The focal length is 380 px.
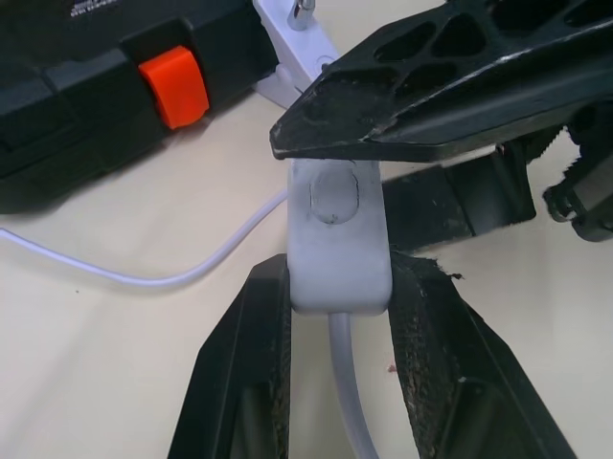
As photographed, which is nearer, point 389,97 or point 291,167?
point 389,97

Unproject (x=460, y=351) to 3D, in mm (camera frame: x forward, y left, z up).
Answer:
(62, -25, -20)

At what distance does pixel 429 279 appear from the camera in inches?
2.95

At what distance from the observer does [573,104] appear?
0.061 meters

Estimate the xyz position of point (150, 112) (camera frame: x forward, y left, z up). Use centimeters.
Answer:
(21.5, 8.9, 6.8)

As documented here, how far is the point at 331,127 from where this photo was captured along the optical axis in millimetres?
79

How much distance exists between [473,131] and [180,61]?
0.192 metres

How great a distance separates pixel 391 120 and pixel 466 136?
0.014 m

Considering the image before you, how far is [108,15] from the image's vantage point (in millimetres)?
202

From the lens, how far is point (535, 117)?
0.062 meters

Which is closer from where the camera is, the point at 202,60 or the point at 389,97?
the point at 389,97

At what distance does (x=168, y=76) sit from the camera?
0.208 m

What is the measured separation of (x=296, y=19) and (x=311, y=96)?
16.5 centimetres

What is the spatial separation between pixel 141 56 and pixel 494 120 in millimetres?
198

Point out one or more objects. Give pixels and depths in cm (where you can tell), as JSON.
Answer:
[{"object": "switch", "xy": [336, 235], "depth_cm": 8.6}, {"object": "cord", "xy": [184, 278]}]

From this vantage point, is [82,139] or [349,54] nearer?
[349,54]

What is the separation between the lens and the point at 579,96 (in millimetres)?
60

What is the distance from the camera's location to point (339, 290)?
3.25 inches
